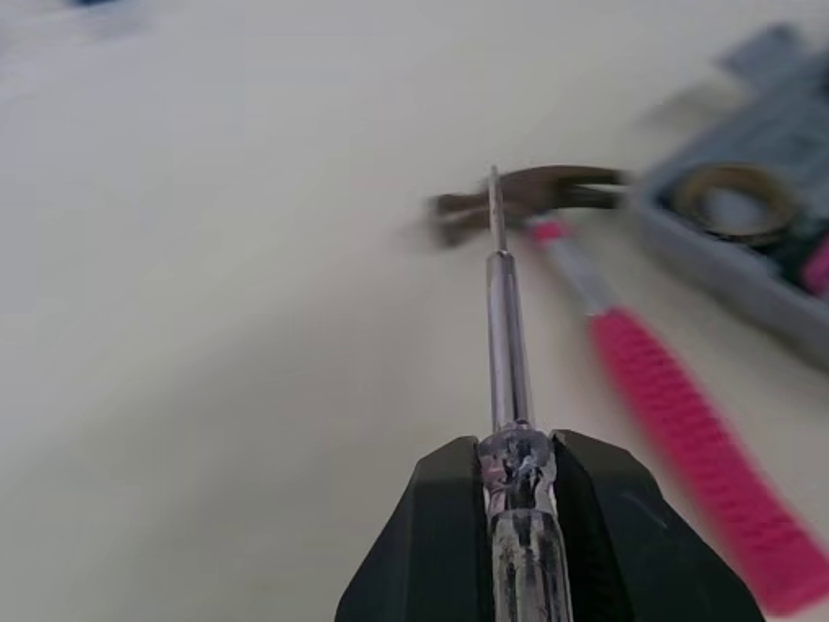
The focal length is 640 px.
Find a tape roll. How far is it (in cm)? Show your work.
Position in the image: (741, 178)
Endpoints: (680, 182), (794, 220)
Span in the image = √((794 − 680)² + (220 − 182)²) = 120 px
Physical span ≈ 4.0 cm
Depth = focal length × physical span / span in the image = 640 × 4.0 / 120 = 21.3 cm
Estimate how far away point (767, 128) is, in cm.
23.2
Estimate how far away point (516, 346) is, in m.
0.11
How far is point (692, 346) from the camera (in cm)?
19.4
